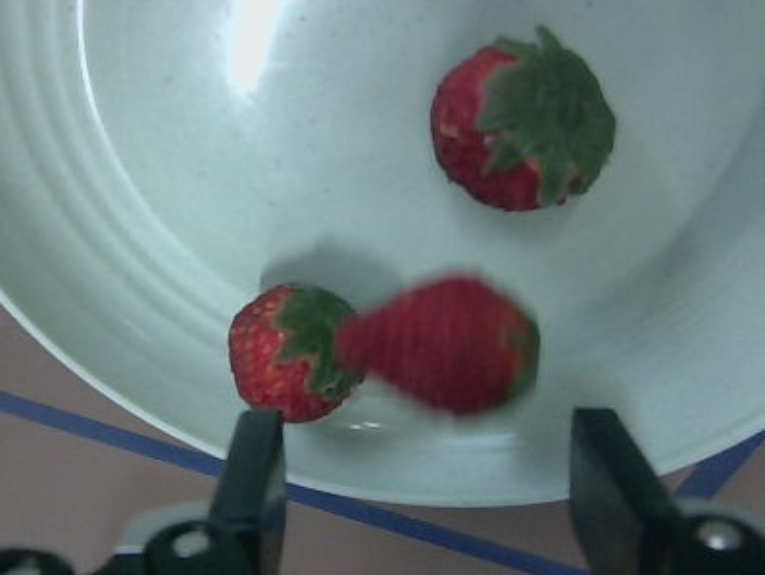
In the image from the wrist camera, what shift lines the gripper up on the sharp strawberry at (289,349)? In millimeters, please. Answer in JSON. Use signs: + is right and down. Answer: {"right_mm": -29, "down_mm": -6}
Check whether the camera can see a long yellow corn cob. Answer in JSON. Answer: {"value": false}
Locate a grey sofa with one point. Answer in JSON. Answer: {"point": null}
